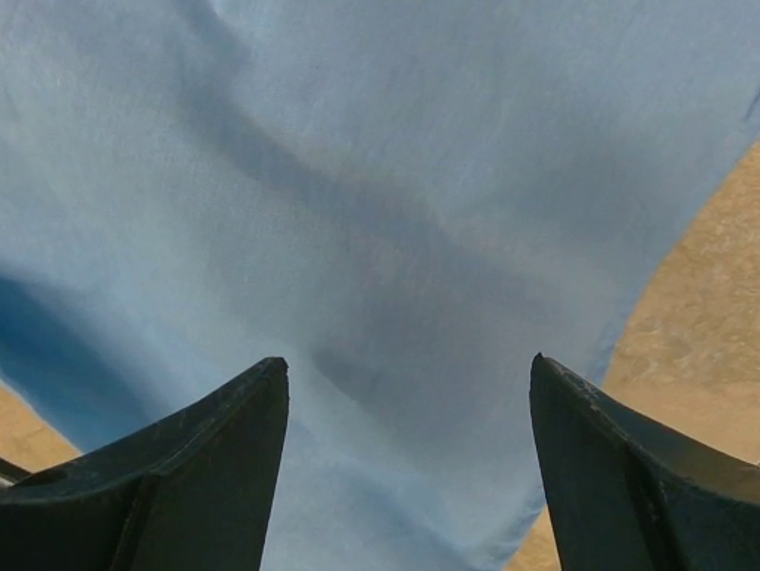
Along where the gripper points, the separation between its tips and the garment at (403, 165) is six centimetres.
